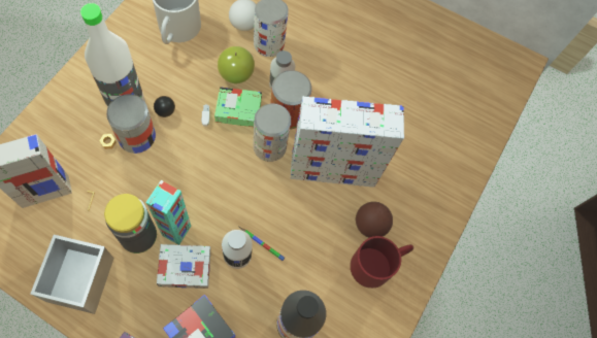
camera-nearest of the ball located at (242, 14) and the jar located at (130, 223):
the jar
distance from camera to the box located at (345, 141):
0.933 m
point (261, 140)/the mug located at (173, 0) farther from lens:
the mug located at (173, 0)
